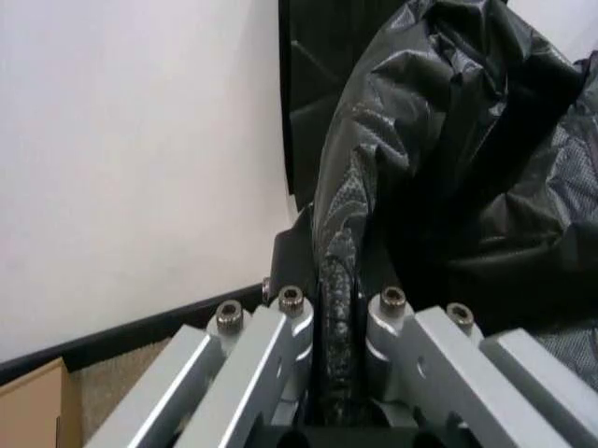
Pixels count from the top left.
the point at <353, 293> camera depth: 9.7 cm
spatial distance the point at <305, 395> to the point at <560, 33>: 65.5 cm
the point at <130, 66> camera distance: 33.9 cm
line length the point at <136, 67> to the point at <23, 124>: 13.2 cm
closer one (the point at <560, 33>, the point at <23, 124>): the point at <23, 124>
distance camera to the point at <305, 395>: 9.4 cm
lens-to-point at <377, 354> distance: 8.8 cm
